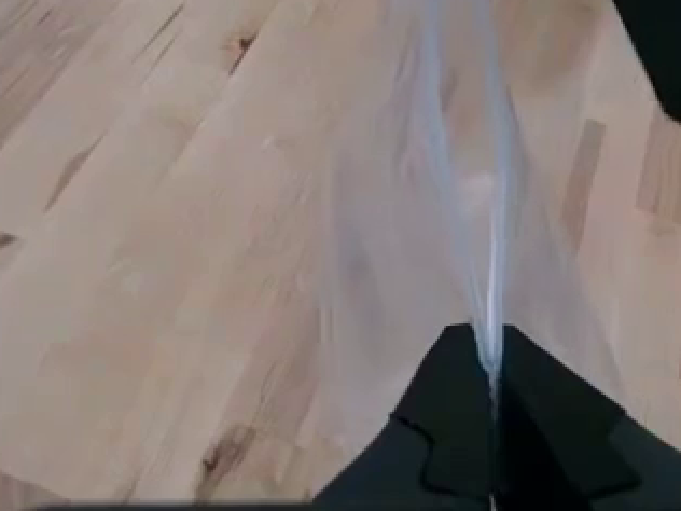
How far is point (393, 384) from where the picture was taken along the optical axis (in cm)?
35.7

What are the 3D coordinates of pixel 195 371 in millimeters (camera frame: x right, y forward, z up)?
(-70, 354, -57)

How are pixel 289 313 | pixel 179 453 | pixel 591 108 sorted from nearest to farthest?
pixel 179 453 → pixel 289 313 → pixel 591 108

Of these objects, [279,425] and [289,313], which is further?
[289,313]

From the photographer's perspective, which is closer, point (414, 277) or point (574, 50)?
point (414, 277)

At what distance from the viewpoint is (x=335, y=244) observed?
1.287 feet

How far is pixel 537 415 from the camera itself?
2.86 inches

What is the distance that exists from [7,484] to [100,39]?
264mm

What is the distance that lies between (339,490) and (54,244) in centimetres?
35.2

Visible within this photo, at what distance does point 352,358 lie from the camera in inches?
14.25

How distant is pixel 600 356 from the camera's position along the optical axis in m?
0.373

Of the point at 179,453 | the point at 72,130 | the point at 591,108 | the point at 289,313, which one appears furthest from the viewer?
the point at 591,108

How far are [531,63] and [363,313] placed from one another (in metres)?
0.223

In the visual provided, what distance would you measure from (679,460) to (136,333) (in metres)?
0.327

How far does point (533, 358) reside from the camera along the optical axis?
8.8 centimetres

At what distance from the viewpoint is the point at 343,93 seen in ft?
1.452

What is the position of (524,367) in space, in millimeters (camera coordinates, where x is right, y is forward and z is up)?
(23, 85, -14)

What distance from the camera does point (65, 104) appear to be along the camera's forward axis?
0.421 meters

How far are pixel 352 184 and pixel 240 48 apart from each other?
123mm

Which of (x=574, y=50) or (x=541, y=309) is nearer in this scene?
(x=541, y=309)

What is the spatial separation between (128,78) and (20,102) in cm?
6.1

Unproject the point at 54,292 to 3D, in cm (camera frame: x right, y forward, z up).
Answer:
(-14.3, 36.8, -1.8)

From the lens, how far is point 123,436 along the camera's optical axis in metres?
0.337
